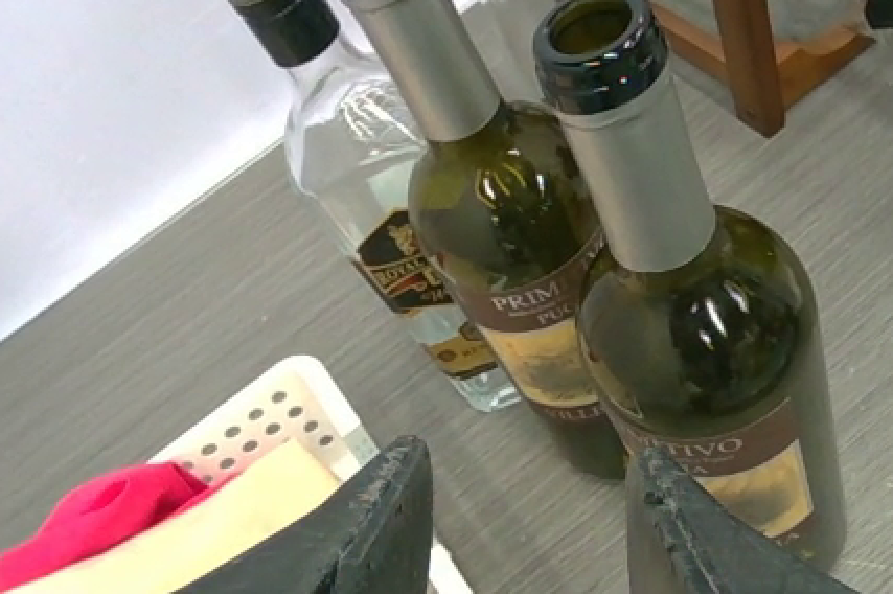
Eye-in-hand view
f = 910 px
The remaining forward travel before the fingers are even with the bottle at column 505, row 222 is 5.8 in.
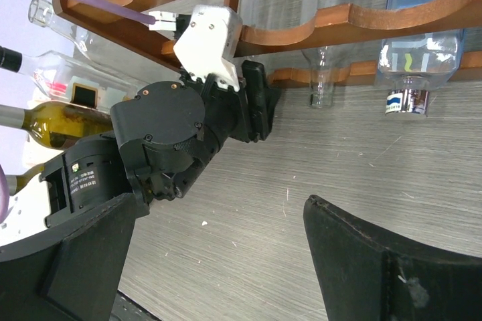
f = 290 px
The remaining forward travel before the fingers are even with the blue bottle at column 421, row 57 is 5.6 in.
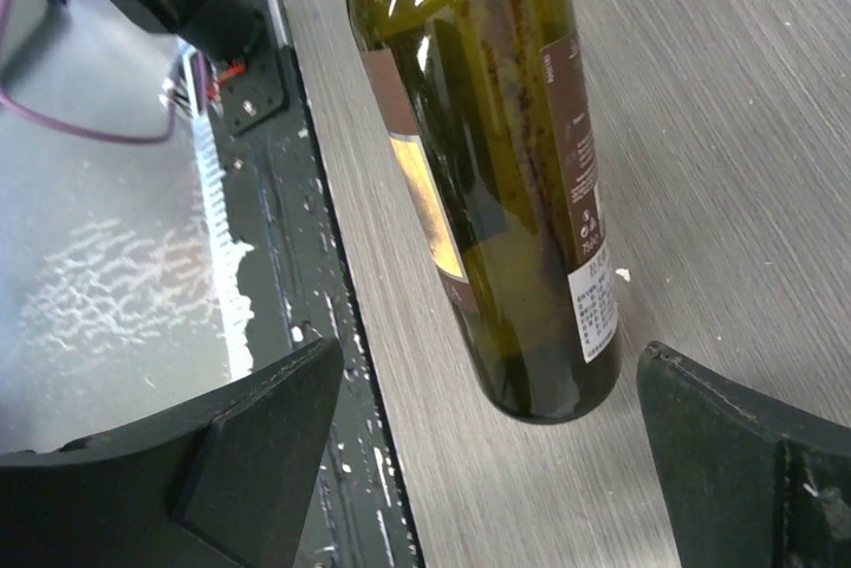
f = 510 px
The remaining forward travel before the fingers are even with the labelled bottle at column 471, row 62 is 2.6 in.
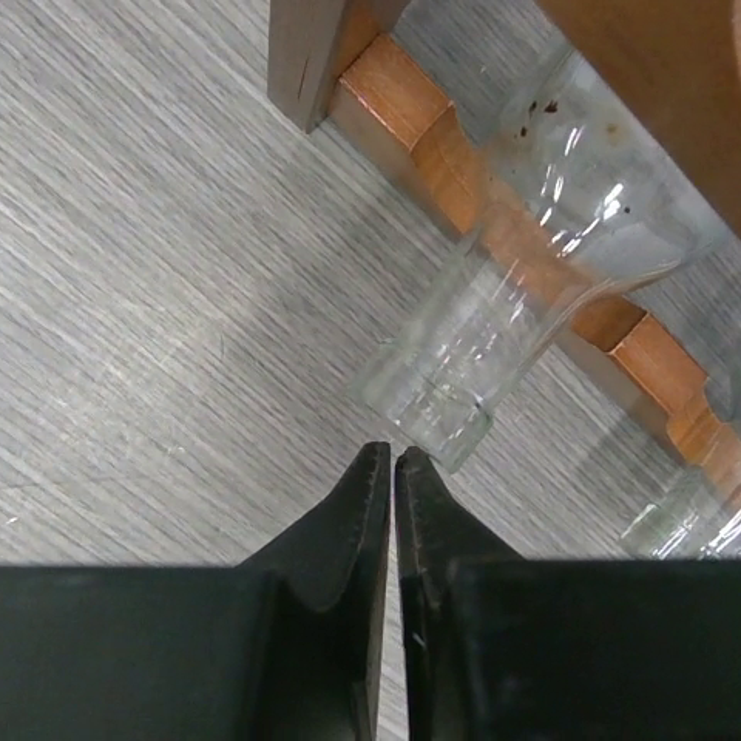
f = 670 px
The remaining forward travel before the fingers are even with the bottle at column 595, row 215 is 1.1 in.
